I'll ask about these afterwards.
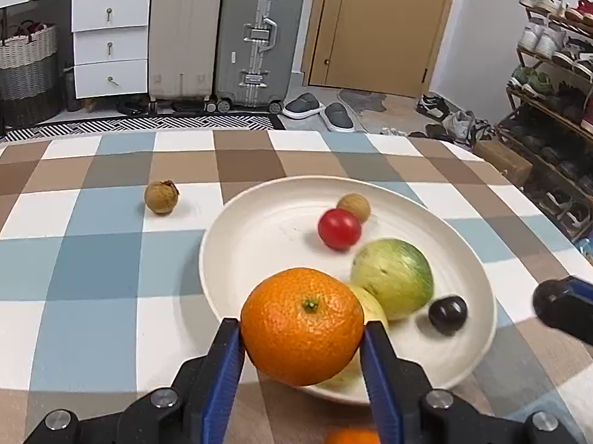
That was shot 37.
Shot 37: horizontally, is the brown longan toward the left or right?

left

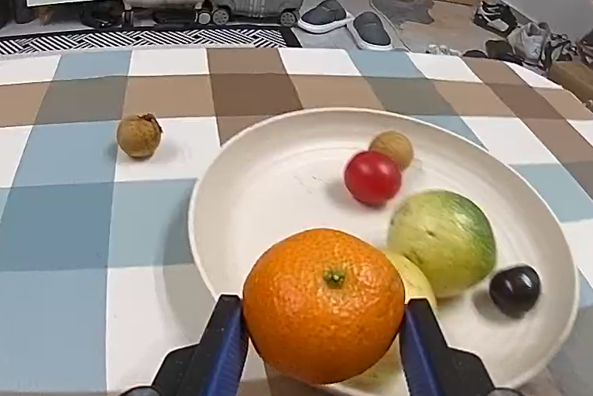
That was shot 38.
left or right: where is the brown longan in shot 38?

left

